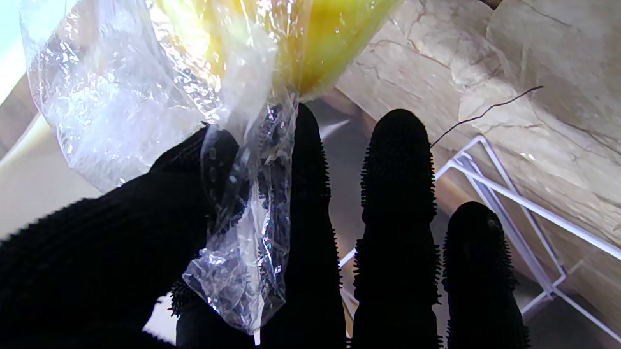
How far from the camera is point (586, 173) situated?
0.619 ft

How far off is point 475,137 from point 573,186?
3.23 inches

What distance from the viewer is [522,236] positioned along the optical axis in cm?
35.3

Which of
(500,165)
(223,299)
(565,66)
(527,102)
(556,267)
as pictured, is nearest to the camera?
(223,299)

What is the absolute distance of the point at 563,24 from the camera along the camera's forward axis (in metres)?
0.13

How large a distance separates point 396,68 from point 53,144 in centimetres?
89.1

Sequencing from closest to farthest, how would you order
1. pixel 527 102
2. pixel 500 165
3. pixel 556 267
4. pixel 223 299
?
1. pixel 223 299
2. pixel 527 102
3. pixel 500 165
4. pixel 556 267

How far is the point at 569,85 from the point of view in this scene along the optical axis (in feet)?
0.50

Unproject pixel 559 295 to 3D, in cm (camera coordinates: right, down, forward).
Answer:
(29.7, 14.4, 39.8)

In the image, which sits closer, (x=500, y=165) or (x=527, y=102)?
(x=527, y=102)

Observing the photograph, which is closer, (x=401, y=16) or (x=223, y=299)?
(x=223, y=299)

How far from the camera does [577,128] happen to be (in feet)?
0.55

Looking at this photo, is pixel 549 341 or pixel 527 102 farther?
pixel 549 341

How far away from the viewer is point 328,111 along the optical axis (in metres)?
0.64

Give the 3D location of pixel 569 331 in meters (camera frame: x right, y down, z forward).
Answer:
(0.305, 0.185, 0.390)

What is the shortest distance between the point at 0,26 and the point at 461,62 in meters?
1.19

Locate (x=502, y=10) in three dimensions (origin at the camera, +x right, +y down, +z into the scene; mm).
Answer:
(82, -70, 153)

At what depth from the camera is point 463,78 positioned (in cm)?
22.1

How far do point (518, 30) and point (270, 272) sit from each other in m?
0.15

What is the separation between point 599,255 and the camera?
0.936ft

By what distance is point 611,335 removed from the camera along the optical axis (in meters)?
0.37

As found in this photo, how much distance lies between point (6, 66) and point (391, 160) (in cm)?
123.3

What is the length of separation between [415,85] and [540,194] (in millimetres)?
136
